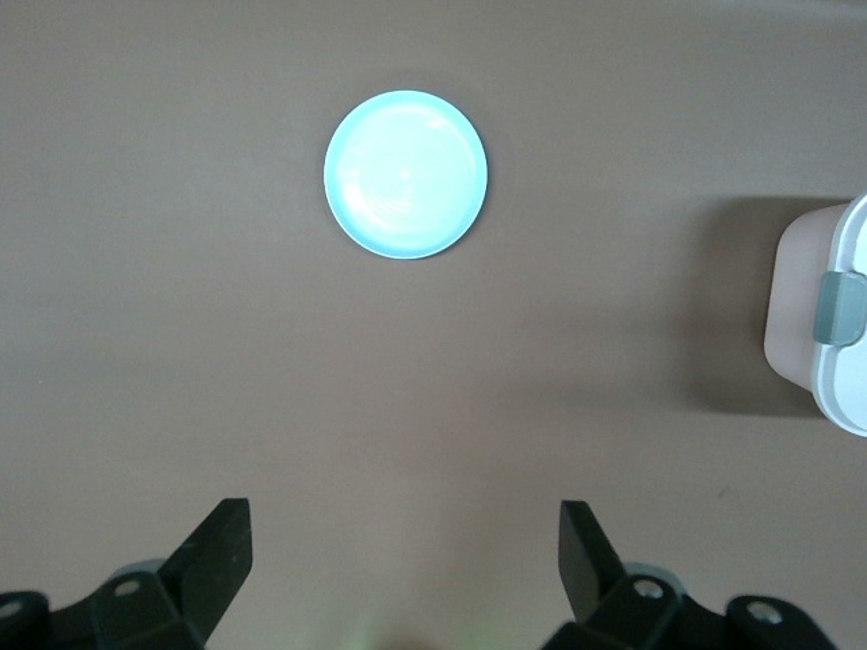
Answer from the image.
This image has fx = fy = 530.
The span of the blue plate @ (404, 159) from edge to edge is 18.5 cm.
Looking through the camera, the blue plate @ (404, 159) is about 60.0 cm away.
